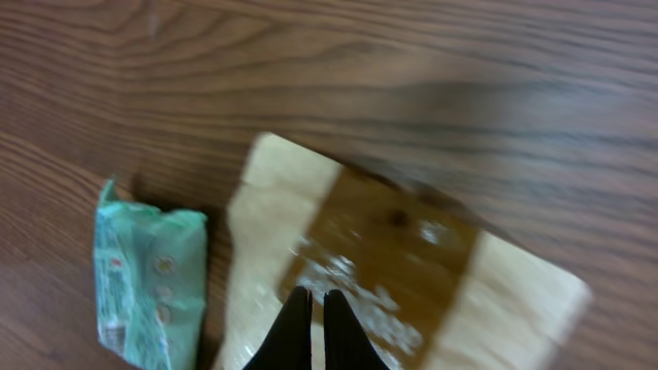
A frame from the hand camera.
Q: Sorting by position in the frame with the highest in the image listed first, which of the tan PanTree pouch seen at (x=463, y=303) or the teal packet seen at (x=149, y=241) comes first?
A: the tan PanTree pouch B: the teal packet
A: B
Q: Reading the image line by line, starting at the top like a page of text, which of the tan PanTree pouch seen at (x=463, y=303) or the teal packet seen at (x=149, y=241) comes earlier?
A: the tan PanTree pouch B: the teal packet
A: B
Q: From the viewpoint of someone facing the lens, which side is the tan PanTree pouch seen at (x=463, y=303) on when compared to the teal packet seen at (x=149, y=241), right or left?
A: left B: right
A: A
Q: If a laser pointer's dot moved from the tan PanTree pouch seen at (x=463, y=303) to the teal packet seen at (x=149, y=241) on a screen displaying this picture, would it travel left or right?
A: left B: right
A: A
